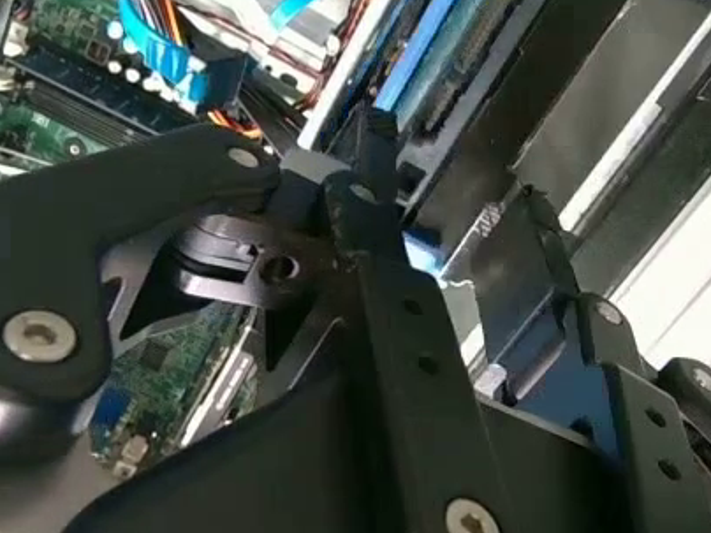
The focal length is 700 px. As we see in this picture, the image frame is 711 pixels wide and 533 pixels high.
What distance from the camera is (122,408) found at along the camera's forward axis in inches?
17.72

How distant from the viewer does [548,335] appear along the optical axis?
11.8 cm

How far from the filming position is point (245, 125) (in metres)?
0.322

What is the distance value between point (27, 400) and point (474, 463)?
0.139 feet

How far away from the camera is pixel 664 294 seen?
411mm

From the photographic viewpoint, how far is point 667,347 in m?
0.429

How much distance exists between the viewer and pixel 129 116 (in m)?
0.337

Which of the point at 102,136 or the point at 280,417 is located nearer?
the point at 280,417

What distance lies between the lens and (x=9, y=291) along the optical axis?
0.071 metres

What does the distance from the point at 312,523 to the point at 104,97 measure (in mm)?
311

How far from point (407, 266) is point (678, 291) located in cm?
36.3

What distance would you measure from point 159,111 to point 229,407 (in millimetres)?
150

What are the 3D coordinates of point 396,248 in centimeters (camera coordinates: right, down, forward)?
(0.6, -0.3, 10.8)

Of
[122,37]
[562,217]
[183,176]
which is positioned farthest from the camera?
[122,37]

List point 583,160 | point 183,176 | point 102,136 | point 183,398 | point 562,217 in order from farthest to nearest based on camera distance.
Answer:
point 183,398
point 102,136
point 583,160
point 562,217
point 183,176

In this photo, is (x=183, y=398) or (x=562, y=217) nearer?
(x=562, y=217)

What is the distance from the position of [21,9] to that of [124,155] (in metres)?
0.286

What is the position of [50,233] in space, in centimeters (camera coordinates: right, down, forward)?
(-3.4, -0.4, 8.0)

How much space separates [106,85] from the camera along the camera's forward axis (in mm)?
339

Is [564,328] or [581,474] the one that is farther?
[564,328]

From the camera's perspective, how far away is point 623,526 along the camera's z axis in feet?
0.248

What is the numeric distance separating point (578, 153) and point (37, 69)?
0.815 ft

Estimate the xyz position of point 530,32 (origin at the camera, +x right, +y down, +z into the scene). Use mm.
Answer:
(49, -65, 189)
